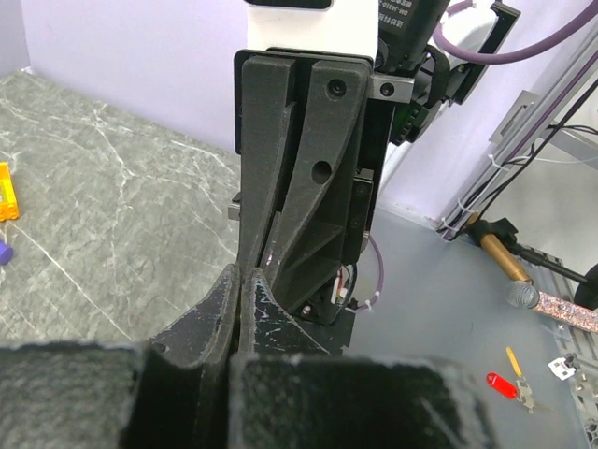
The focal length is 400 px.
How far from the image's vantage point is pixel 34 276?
0.515m

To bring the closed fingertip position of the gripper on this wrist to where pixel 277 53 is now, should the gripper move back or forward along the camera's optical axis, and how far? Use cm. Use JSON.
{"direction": "forward", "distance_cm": 2.4}

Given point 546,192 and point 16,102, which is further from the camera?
point 546,192

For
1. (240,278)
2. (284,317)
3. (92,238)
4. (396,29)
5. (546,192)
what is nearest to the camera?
(284,317)

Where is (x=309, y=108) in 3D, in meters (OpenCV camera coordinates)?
(0.004, -0.047, 0.164)

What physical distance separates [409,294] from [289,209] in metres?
0.608

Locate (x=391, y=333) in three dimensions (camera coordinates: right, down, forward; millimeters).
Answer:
(144, 171, 648)

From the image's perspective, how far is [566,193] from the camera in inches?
38.17

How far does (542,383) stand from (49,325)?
744mm

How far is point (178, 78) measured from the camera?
0.820m

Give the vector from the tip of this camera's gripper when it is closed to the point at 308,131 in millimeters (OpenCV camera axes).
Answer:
(23, -56, 18)

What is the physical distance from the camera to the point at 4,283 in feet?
1.621

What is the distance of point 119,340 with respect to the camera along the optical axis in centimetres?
49.5

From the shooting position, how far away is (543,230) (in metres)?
1.027

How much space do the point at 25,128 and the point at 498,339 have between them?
93.4cm

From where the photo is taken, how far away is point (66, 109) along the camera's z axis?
789mm

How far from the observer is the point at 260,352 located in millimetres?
74

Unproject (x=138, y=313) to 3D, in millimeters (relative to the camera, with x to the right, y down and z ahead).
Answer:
(-218, 121, 530)

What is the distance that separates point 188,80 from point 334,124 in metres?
0.746

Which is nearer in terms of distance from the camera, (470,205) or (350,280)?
(350,280)

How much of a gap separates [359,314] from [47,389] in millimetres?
645

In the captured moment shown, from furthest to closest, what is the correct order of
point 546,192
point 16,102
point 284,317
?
point 546,192 > point 16,102 > point 284,317

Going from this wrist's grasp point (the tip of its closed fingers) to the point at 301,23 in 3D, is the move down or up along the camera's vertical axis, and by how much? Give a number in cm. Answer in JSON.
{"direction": "up", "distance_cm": 10.5}

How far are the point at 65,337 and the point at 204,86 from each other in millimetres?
556

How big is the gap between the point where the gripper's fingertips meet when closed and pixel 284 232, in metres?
0.025

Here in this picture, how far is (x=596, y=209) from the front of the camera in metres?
0.980

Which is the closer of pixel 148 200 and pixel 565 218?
pixel 148 200
